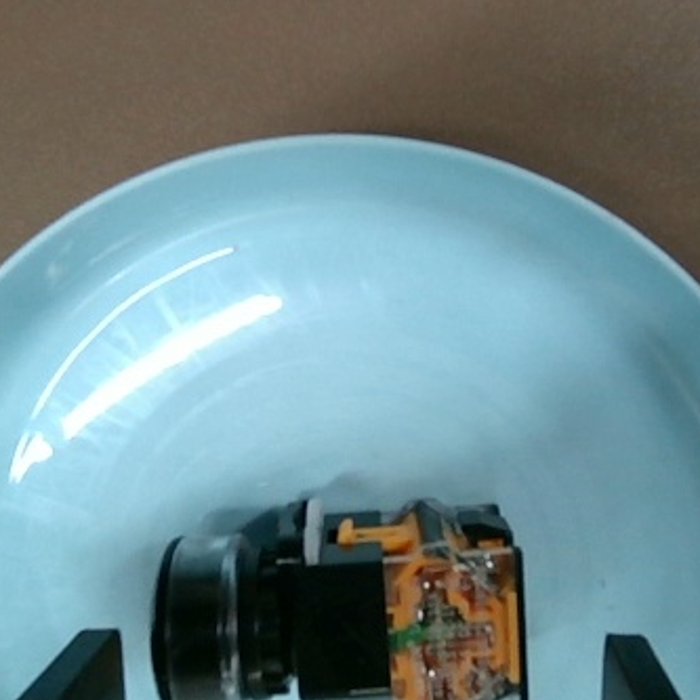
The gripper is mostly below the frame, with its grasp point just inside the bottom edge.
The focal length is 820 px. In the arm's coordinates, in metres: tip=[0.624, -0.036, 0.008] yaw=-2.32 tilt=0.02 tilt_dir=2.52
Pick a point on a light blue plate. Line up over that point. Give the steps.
Light blue plate: pixel (362, 320)
Spot straight below the gripper: (363, 678)
Gap right in the image ≈ 0.002 m
Gap up in the image ≈ 0.071 m
Image right, in the arm's axes = (cos(yaw), sin(yaw)) = (cos(-2.32), sin(-2.32)) = (-0.681, -0.732)
Image up, in the arm's axes = (-sin(yaw), cos(yaw)) = (0.732, -0.681)
Move = gap right × image right + gap up × image up = 0.002 × (-0.681, -0.732) + 0.071 × (0.732, -0.681) = (0.051, -0.050) m
New position = tip + move = (0.624, -0.036) + (0.051, -0.050) = (0.675, -0.086) m
Distance to move = √(0.051² + (-0.050)²) = 0.071 m
Lined up before moving (within 0.02 m)? 0.071 ≥ 0.02, so no
